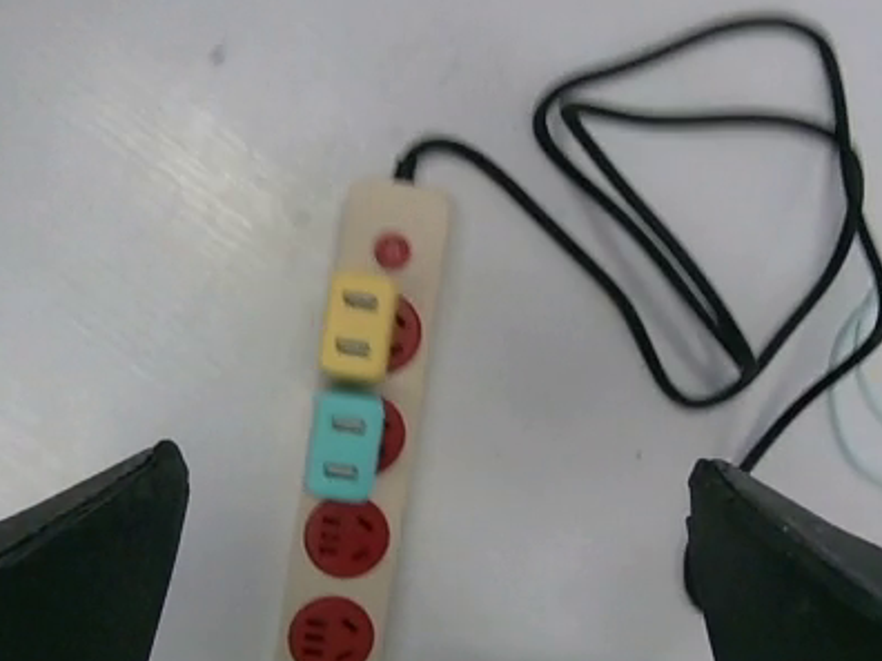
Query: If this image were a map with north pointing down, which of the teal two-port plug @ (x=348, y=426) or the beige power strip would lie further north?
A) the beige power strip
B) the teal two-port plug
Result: B)
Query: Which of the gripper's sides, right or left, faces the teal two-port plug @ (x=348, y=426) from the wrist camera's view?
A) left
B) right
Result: A)
